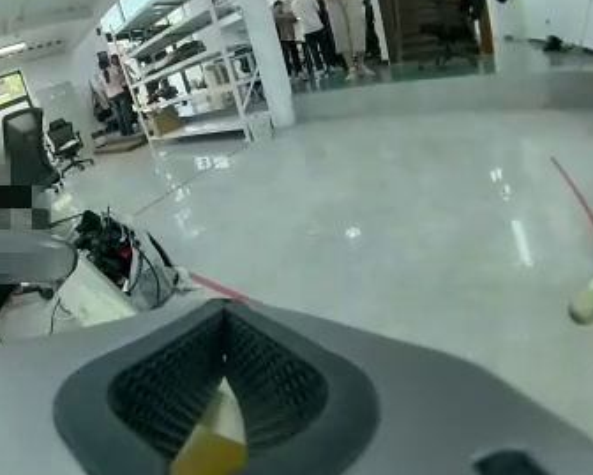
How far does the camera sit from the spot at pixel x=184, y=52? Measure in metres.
It's 2.349 m away.

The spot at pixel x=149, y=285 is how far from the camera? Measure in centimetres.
Depth: 81.5 cm.

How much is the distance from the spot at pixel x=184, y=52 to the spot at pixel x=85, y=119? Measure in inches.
Roughly 171.1 in.

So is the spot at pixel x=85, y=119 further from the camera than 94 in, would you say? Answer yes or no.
yes

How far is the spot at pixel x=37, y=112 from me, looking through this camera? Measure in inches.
I'd estimate 45.0 in.

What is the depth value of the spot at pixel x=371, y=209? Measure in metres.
Close to 1.244 m.

